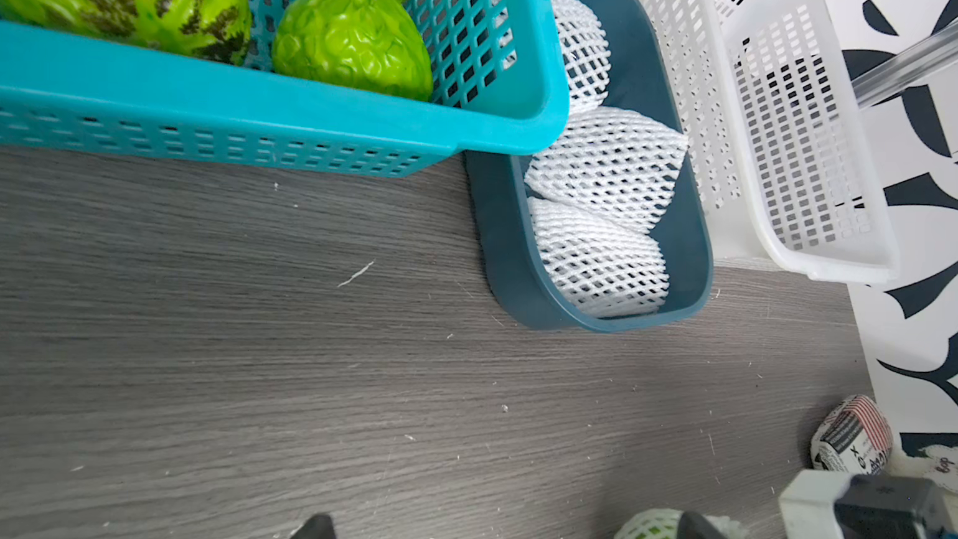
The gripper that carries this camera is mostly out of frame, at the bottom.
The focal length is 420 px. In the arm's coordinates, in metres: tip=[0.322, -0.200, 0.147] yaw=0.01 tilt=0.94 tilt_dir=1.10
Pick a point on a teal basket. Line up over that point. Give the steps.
Teal basket: pixel (509, 99)
Where the gripper would land: (352, 494)
Gap right in the image ≈ 0.033 m
Gap up in the image ≈ 0.165 m
Image right, in the arm's axes = (cos(yaw), sin(yaw)) = (cos(0.01), sin(0.01)) = (1.000, 0.010)
Image up, in the arm's axes = (-sin(yaw), cos(yaw)) = (-0.010, 1.000)
Move = gap right × image right + gap up × image up = 0.033 × (1.000, 0.010) + 0.165 × (-0.010, 1.000) = (0.031, 0.165) m
New position = tip + move = (0.322, -0.200) + (0.031, 0.165) = (0.353, -0.035) m
Distance to move = √(0.031² + 0.165²) = 0.168 m
Lined up before moving (within 0.02 m)? 0.168 ≥ 0.02, so no
